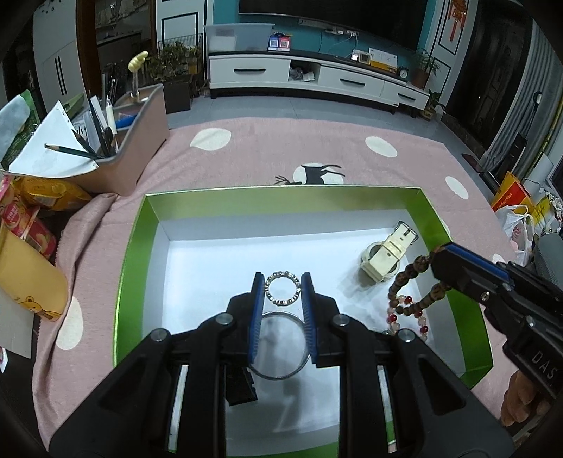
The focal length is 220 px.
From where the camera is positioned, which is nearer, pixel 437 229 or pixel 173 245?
pixel 437 229

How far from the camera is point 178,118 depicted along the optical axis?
123.8 centimetres

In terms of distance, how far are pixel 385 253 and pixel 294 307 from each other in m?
0.093

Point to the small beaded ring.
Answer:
(283, 288)

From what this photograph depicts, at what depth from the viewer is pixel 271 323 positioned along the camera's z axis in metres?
0.175

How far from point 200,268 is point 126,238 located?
0.108 meters

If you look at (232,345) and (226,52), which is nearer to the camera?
(232,345)

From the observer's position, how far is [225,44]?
1.111m

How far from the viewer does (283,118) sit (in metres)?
0.384

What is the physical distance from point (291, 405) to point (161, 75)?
6.365 ft

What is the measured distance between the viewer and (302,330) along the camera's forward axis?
0.567 feet

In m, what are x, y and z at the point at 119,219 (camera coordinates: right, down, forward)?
(-0.208, -0.005, 0.221)

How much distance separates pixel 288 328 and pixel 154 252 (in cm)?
13.6

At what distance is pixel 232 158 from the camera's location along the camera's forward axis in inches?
12.05

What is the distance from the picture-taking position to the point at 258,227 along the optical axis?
212mm

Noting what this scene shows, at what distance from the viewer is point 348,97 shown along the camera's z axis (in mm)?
1584

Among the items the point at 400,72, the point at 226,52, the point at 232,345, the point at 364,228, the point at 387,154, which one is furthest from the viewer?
the point at 400,72

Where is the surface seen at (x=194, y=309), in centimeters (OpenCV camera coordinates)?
(-7.9, 7.8, 17.4)
